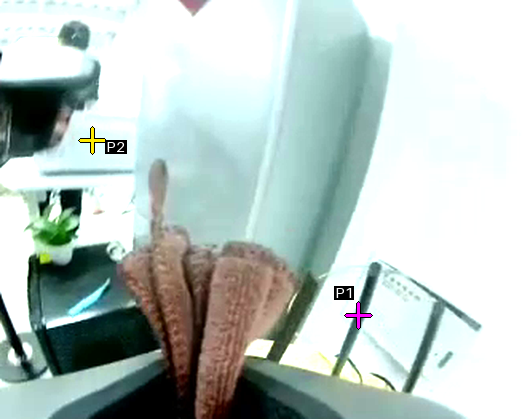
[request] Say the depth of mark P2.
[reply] Maybe 30.1 in.
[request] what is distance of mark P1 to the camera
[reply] It's roughly 8.0 in from the lens.
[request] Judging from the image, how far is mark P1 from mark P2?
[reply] 39.0 in or so.
